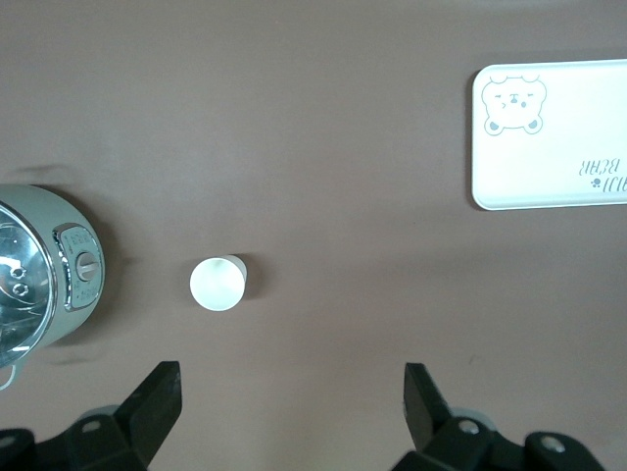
Centering the tool tip on the white cup at [218, 279] calls for a sideways translation of thirteen centimetres left.
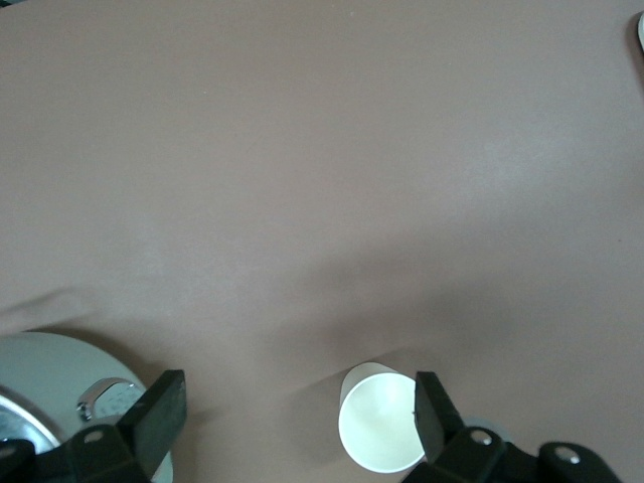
Centering the tool tip on the white cup at [378, 435] calls for a sideways translation of five centimetres right.
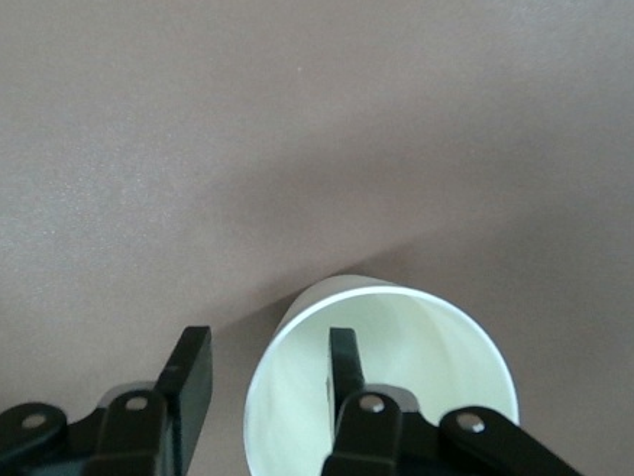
Centering the tool tip on the white cup at [421, 345] calls for a sideways translation of six centimetres right.
